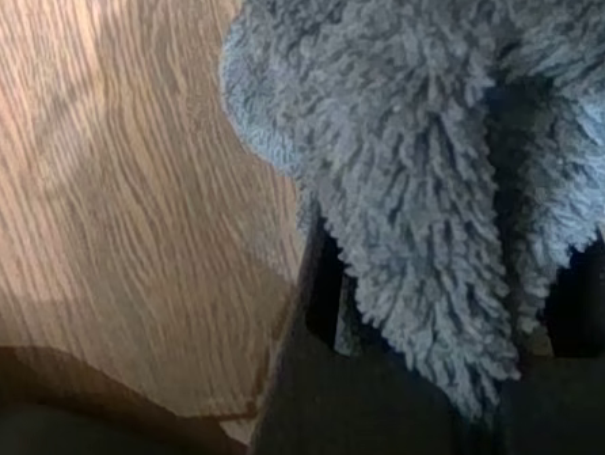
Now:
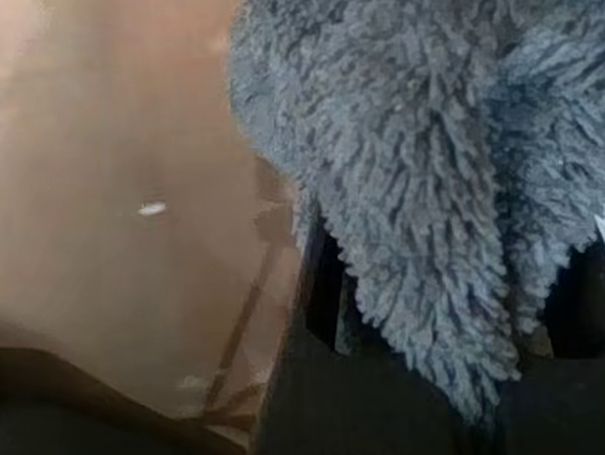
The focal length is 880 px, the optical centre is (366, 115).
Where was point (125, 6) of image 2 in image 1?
out of view
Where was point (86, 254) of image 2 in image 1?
out of view
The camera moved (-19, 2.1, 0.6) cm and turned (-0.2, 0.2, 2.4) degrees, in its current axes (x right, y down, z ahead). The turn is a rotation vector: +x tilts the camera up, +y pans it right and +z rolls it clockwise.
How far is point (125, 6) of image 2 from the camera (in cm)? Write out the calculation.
Match in image 1: out of view, so can't triangulate
Depth by eye ≈ 47.0 cm
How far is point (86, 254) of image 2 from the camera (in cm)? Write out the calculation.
Match in image 1: out of view, so can't triangulate
Depth by eye ≈ 52.9 cm
